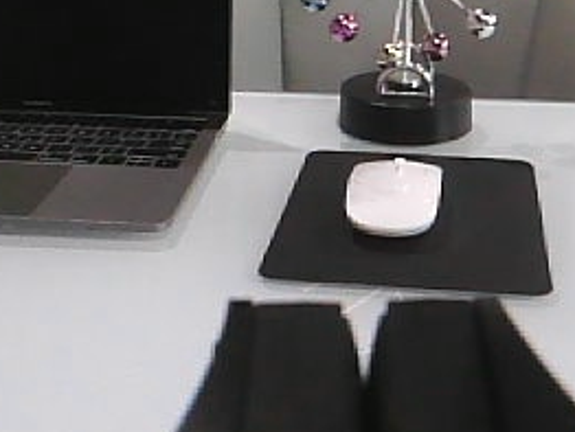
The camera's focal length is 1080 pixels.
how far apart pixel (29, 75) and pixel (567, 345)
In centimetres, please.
About 49.5cm.

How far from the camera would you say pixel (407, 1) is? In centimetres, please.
It's 79.9cm away.

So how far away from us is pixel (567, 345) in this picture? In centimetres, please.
It's roughly 54.9cm from the lens.

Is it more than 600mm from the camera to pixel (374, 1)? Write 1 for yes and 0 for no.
1

